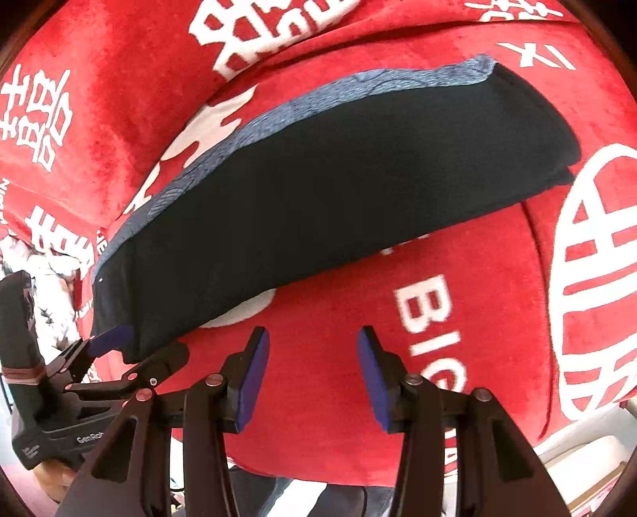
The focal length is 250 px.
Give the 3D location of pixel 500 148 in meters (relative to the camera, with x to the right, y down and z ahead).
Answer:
(0.146, -0.095, 0.131)

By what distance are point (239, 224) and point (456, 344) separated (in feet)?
0.619

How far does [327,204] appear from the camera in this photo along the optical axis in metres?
0.175

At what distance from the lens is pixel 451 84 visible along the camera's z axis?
0.141 m

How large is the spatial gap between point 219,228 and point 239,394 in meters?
0.163

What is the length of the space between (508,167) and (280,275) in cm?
19.8

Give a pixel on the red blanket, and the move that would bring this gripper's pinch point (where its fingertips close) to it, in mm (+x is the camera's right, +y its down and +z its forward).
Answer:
[497, 298], offset (125, -18, 2)

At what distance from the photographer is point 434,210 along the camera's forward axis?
0.494 ft

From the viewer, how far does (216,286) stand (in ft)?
0.655

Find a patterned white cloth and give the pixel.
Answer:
(43, 278)

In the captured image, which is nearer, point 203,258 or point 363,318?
point 363,318

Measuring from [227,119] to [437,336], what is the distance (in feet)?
1.082

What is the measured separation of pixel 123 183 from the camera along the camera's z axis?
1.016ft

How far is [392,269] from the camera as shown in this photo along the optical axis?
0.160m

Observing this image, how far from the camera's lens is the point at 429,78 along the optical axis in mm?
146

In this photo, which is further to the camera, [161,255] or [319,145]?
[161,255]

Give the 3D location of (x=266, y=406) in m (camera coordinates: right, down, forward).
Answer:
(-0.044, 0.129, 0.205)

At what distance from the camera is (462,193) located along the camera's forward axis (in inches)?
5.71

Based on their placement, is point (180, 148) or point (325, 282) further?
point (180, 148)
